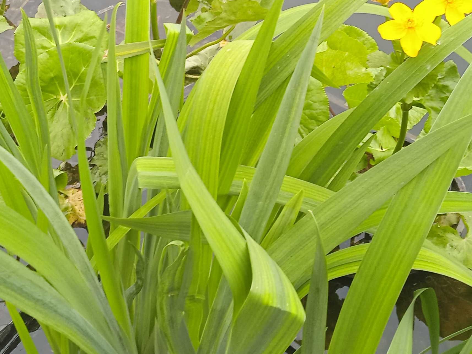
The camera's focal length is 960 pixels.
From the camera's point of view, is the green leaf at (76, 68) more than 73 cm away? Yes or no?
yes
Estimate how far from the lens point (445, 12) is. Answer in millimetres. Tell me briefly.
Relative to the camera, point (445, 12) sits at a depth of 661 mm.
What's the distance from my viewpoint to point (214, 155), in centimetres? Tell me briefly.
Seen from the camera, point (214, 155) lies at a depth of 64 cm.
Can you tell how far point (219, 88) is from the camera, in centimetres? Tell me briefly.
In this image, the depth of point (219, 88) is roughly 65 cm.
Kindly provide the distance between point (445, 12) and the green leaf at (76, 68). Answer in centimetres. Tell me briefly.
The Euclidean distance from point (445, 12) to the green leaf at (76, 68) measures 41 cm.
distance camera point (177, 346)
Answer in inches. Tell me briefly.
The z-distance from the camera to point (177, 346) is 26 in.
